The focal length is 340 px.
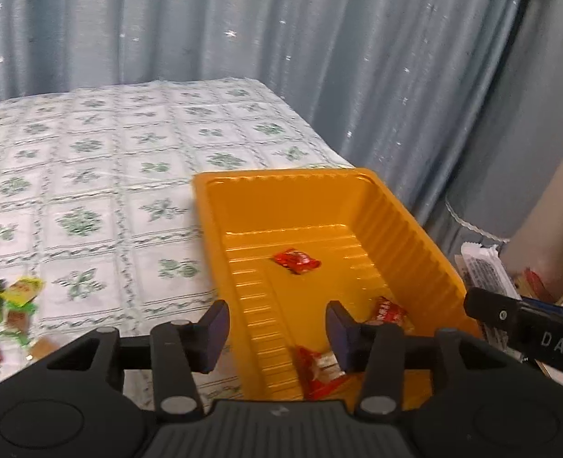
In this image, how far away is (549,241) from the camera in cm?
119.9

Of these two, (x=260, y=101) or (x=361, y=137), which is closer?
(x=260, y=101)

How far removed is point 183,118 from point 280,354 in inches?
17.19

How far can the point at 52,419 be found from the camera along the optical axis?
47 millimetres

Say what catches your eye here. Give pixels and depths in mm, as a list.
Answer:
- green-flowered tablecloth (82, 191): 366 mm
- orange tray (406, 228): 337 mm
- red packet (317, 369): 253 mm

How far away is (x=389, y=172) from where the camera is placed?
1.328 meters

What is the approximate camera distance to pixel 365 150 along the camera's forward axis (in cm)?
125.3

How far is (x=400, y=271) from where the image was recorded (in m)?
0.337

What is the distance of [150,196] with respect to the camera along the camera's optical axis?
384 millimetres

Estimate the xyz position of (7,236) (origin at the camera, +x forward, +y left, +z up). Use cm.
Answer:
(28.9, 30.4, -1.0)

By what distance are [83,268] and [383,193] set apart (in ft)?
1.070

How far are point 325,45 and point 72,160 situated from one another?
74.0cm

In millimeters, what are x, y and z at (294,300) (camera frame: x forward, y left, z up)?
(318, -12, -67)

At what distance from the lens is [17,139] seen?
422 millimetres

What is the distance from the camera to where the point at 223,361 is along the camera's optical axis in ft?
0.844

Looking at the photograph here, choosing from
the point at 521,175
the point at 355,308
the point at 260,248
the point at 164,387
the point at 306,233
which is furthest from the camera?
the point at 521,175

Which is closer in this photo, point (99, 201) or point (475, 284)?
point (475, 284)

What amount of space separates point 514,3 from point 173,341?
4.532 feet
